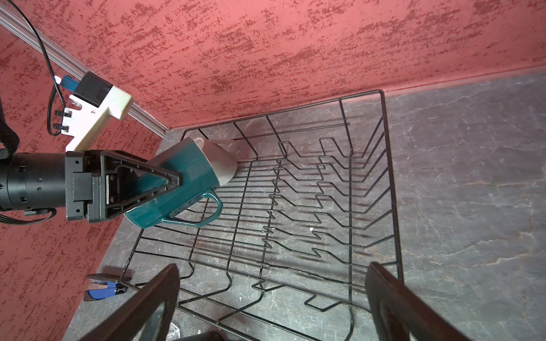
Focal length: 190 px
If the gripper moves left in the camera's view, relative to the teal mug is it heading toward it or away from it? Answer: toward it
Turn this photo upside down. Is the gripper then to the right or left of the teal mug? Answer: left
